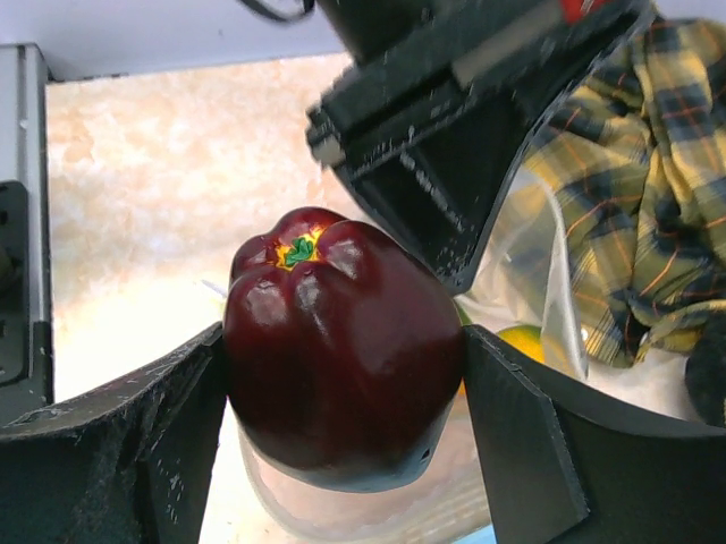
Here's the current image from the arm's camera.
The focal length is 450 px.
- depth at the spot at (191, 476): 105 millimetres
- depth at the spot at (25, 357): 344 millimetres
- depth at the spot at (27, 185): 423 millimetres
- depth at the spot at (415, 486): 340 millimetres
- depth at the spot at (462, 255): 178 millimetres
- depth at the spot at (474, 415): 134 millimetres
